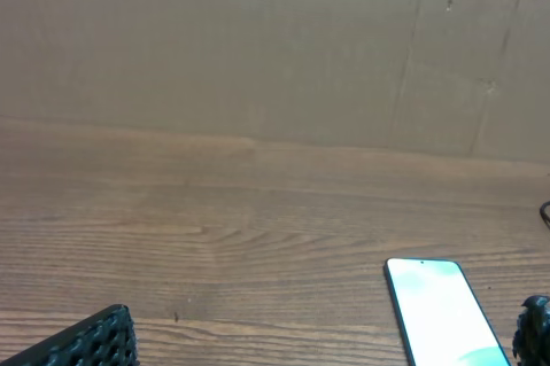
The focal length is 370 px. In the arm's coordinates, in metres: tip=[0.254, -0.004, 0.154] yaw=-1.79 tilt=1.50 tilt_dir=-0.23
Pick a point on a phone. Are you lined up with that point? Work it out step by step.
Phone: at (458, 360)
Where the gripper would land, going straight down: below the image
Error right in the image ≈ 0.127 m
Error up in the image ≈ 0.111 m
Image right, in the arm's axes = (cos(yaw), sin(yaw)) = (cos(-1.79), sin(-1.79)) = (-0.217, -0.976)
Image up, in the arm's axes = (-sin(yaw), cos(yaw)) = (0.976, -0.217)
Move = error right · image right + error up · image up = 0.127 · (-0.217, -0.976) + 0.111 · (0.976, -0.217) = (0.081, -0.148) m
New position = tip + move = (0.254, -0.004) + (0.081, -0.148) = (0.335, -0.152) m
Distance to move = √(0.081² + (-0.148)²) = 0.169 m
Lined up (within 0.02 m)? 0.169 ≥ 0.02, so no
